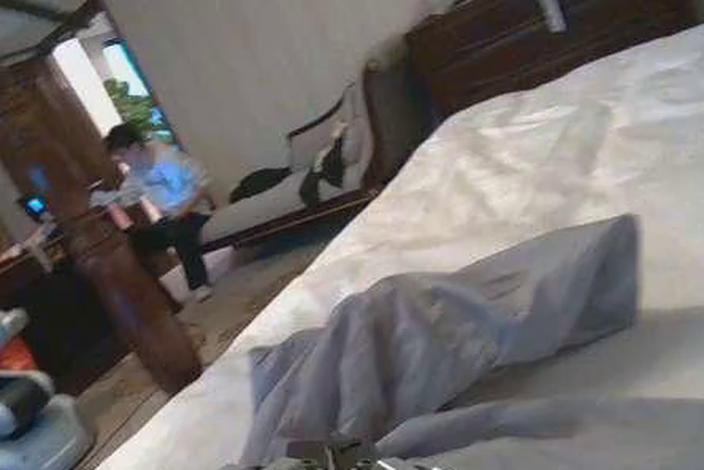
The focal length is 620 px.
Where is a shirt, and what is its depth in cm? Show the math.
Pixel: (168, 183)
Edges: (130, 167), (172, 215)
Size in the image = √((172 − 130)² + (215 − 167)²) = 64 px
True size ≈ 39.2 cm
Depth = focal length × true size / size in the image = 620 × 39.2 / 64 = 379.8 cm
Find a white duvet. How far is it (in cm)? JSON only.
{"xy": [682, 132], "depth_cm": 82.9}
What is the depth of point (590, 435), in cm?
36.7
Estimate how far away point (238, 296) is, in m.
3.648
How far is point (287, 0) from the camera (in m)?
3.773
